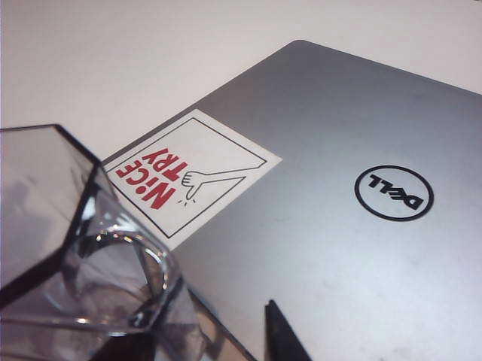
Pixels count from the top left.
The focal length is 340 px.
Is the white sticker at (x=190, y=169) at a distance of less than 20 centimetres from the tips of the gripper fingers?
Yep.
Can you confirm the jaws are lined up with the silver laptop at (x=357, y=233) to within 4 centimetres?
Nope.
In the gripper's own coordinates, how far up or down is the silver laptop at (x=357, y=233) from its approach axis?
Down: 3.3 centimetres.
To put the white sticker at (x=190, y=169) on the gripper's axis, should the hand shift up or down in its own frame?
Down.
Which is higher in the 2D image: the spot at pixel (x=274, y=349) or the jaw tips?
The jaw tips.
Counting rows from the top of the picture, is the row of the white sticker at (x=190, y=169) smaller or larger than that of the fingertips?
Smaller.
